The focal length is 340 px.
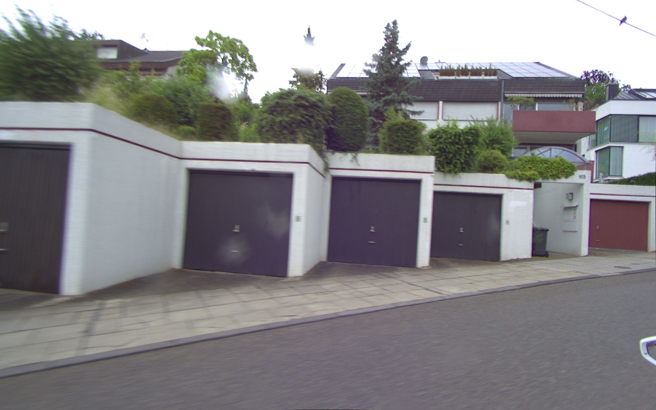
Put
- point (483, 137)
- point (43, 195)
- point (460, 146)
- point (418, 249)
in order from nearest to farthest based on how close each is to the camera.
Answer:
point (43, 195) < point (418, 249) < point (460, 146) < point (483, 137)

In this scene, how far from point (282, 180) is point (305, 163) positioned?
62cm

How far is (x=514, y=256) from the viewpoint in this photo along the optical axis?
10.8m

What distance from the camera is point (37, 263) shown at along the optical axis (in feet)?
17.3

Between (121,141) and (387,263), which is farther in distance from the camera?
(387,263)

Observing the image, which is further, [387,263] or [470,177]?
[470,177]

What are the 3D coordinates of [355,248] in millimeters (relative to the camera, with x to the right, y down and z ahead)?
(677, 1062, 9164)

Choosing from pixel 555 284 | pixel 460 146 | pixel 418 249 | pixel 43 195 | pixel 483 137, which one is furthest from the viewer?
pixel 483 137

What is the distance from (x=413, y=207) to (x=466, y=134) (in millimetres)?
3748

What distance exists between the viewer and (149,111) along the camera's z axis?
388 inches

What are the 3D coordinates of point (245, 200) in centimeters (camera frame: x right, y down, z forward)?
(-185, -15, 730)

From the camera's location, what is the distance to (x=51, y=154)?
5360mm

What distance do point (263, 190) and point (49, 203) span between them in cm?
360

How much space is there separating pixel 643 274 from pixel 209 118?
1086 cm

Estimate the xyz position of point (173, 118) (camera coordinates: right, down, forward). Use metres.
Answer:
(-4.87, -2.66, 10.44)

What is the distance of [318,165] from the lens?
27.9ft

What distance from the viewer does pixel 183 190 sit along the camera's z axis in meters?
7.49

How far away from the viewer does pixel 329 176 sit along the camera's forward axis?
9.23 m

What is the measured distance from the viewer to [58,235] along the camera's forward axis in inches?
205

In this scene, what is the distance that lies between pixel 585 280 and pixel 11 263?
10.6 meters

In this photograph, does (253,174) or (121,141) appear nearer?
(121,141)

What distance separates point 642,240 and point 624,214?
1.27 m

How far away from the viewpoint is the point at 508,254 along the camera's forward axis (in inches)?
427
